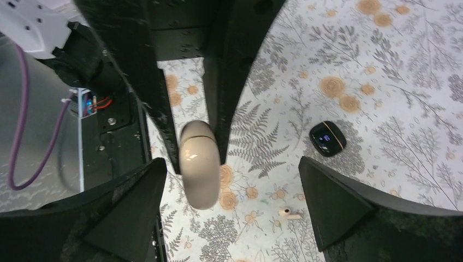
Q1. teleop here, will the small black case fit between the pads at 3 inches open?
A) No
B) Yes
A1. B

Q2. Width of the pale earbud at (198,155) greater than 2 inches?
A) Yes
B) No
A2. B

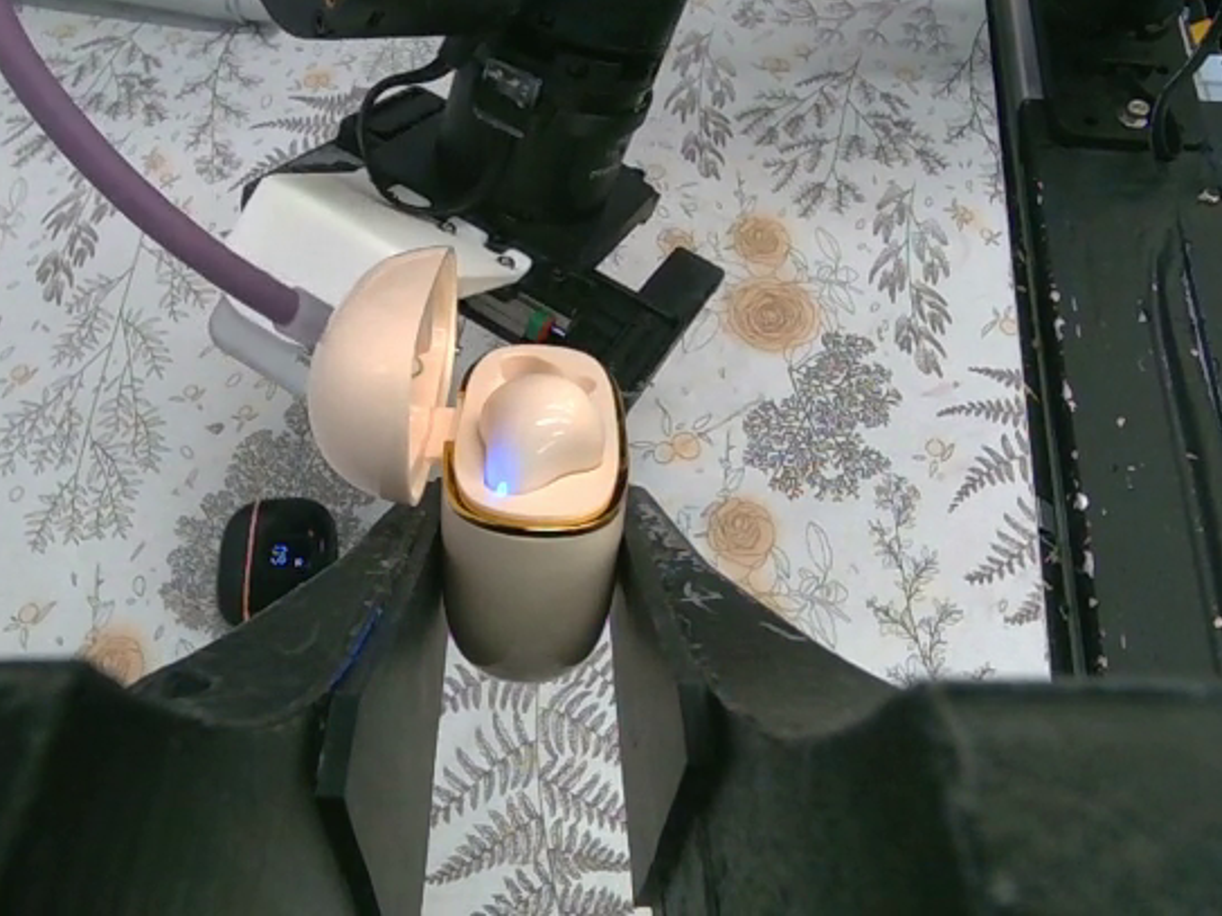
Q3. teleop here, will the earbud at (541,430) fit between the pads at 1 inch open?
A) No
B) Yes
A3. B

